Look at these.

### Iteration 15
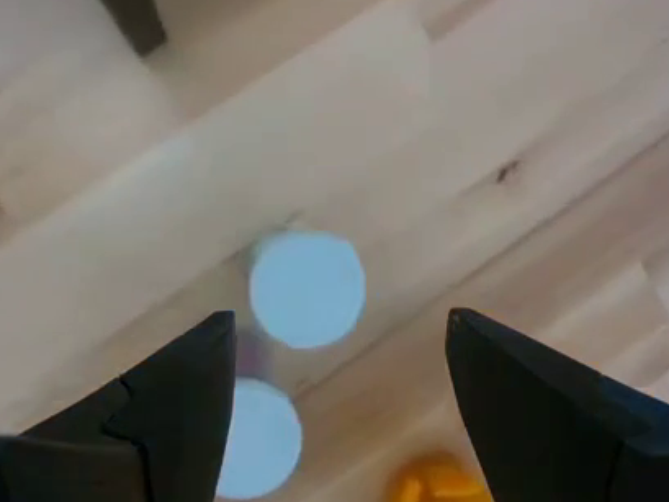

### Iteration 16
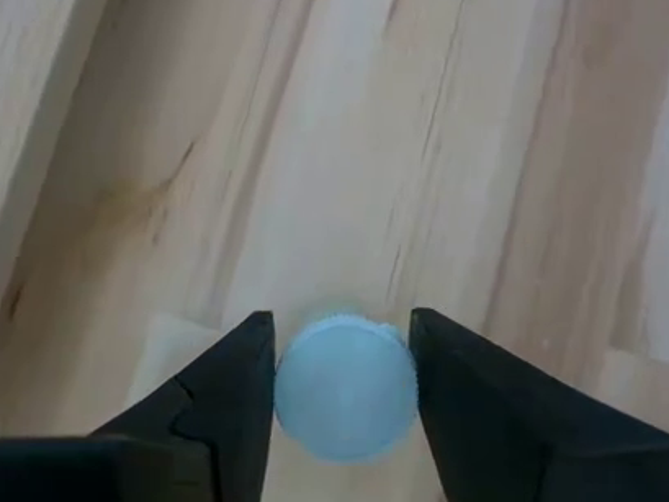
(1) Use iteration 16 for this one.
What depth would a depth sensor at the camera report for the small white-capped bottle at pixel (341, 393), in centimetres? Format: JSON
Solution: {"estimate_cm": 9.2}
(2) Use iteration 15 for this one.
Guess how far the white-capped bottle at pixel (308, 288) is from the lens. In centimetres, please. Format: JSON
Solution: {"estimate_cm": 11.5}
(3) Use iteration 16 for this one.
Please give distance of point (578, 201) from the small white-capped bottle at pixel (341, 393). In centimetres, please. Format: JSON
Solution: {"estimate_cm": 10.4}
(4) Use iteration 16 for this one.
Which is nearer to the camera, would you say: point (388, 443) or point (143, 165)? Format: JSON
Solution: {"estimate": "point (388, 443)"}
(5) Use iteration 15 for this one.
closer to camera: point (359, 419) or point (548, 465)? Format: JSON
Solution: {"estimate": "point (548, 465)"}
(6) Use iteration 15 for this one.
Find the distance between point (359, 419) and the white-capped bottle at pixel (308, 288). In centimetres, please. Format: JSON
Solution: {"estimate_cm": 9.0}
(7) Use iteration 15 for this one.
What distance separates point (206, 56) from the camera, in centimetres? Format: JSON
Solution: {"estimate_cm": 16.4}
